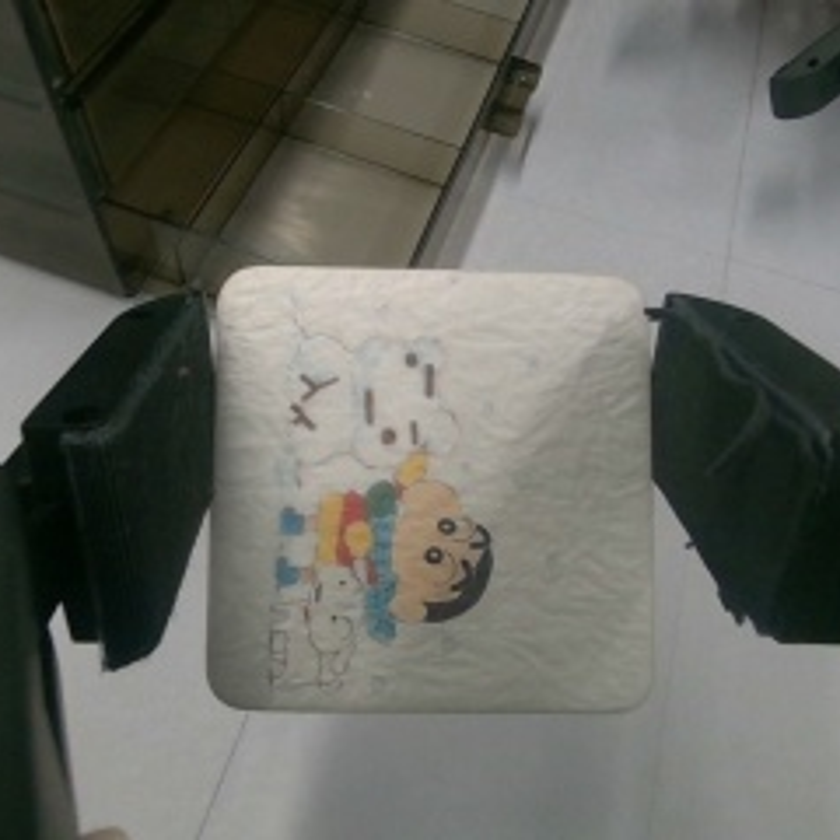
**Question:** Depth estimate for the small white cartoon-printed packet, please. Use millimeters. Number only.
**Answer:** 88

**Question:** Can I get the width of the small white cartoon-printed packet, in millimeters? Number only.
**Answer:** 51

